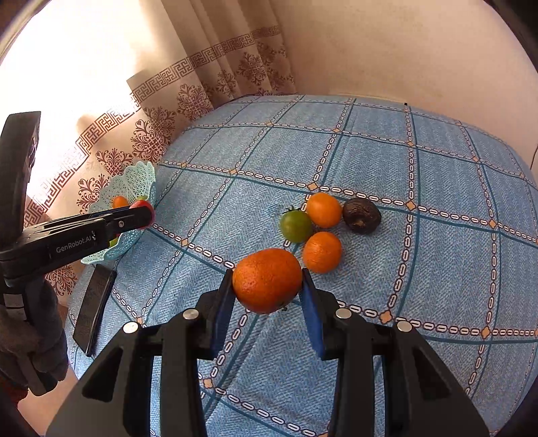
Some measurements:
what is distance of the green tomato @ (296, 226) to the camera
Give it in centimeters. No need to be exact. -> Estimated at 20 centimeters.
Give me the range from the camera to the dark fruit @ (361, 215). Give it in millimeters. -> I'd say 185 millimeters.
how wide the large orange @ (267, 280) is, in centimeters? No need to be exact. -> That'd be about 4 centimeters.
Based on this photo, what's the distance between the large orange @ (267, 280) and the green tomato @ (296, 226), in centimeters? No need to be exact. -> roughly 11 centimeters
